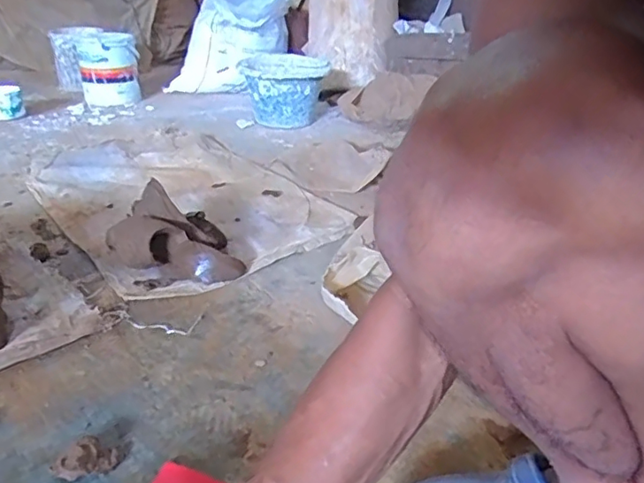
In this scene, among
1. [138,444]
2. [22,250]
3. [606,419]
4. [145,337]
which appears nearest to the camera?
[606,419]

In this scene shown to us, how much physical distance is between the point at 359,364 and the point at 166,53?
200.2 cm

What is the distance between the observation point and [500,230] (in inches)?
7.45

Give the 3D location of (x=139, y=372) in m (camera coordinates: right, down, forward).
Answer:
(-0.221, 0.159, 0.667)

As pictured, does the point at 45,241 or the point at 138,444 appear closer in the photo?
the point at 138,444

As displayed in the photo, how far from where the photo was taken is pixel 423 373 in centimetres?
38.3

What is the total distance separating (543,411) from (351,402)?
0.141m

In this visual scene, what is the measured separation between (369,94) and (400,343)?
1308mm

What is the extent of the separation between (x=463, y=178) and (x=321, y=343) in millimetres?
559

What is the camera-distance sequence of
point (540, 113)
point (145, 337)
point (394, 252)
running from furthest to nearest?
1. point (145, 337)
2. point (394, 252)
3. point (540, 113)

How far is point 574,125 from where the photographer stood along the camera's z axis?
17.1 cm

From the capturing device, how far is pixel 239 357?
2.298 feet

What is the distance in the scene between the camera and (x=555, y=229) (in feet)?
0.599

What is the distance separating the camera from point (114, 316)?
0.744 metres

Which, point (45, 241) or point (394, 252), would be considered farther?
point (45, 241)

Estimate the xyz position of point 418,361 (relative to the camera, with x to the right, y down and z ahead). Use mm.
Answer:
(67, 83, 382)

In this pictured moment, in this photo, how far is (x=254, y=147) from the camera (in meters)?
1.358

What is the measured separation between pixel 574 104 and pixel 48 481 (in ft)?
1.847

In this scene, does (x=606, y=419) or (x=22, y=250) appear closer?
(x=606, y=419)

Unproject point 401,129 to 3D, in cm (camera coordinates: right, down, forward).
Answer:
(21.3, -30.1, 148.7)

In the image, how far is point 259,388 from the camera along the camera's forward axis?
2.120 ft

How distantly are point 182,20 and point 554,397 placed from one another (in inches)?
90.26

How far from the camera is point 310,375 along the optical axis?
66.7cm
